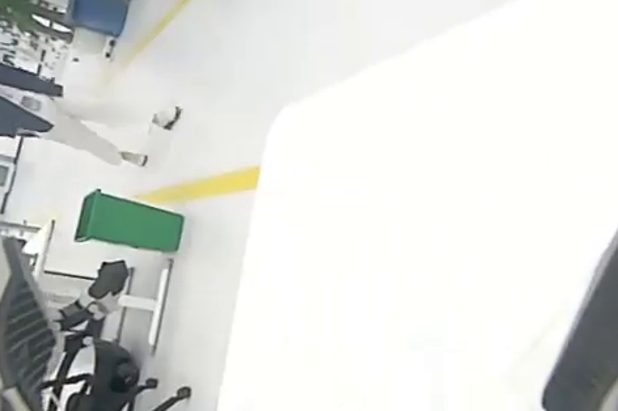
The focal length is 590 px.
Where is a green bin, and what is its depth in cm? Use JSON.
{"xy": [105, 217], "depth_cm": 274.1}
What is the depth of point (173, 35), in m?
4.01
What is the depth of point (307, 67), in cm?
226.8
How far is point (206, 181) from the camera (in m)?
2.85
